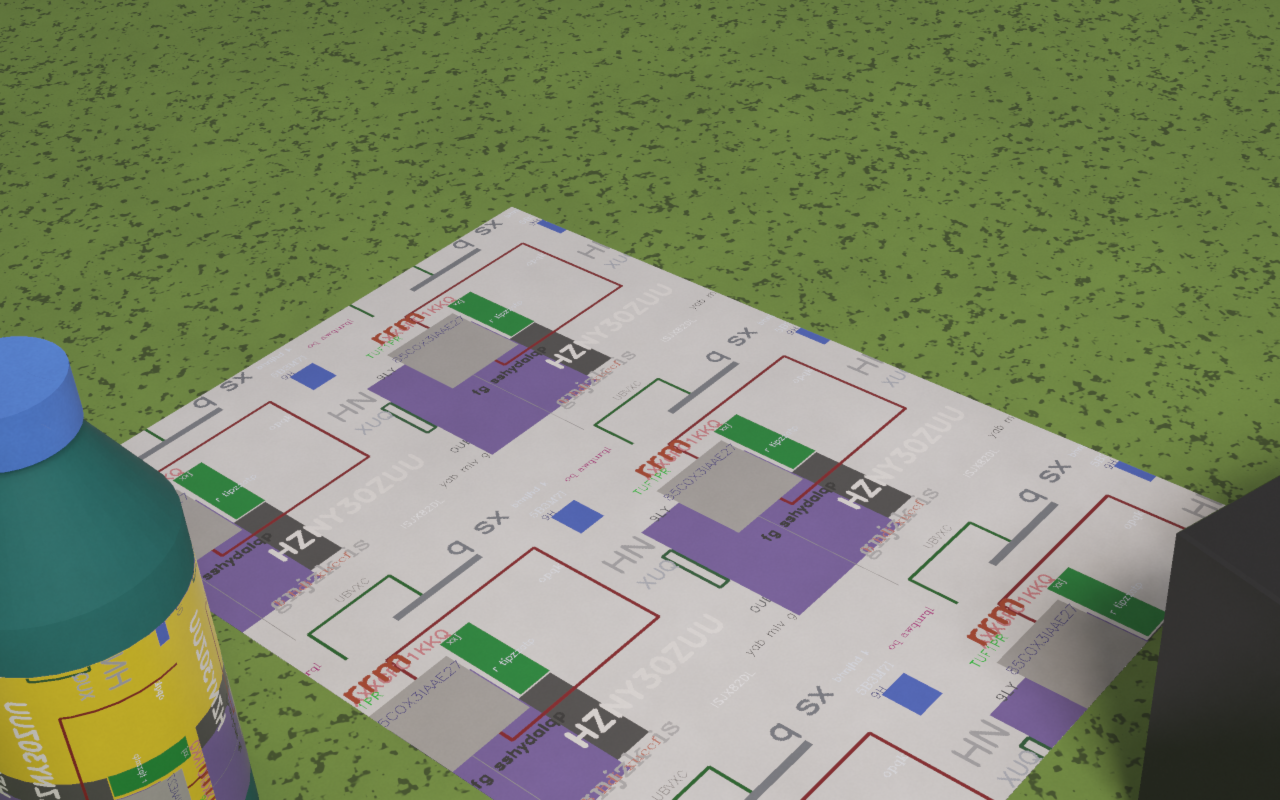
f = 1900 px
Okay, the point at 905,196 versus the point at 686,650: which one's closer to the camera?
point at 686,650
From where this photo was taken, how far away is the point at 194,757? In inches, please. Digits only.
17.0
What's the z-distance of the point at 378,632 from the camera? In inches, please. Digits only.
20.6
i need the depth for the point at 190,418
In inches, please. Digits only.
24.0
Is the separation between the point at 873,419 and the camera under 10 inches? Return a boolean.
false
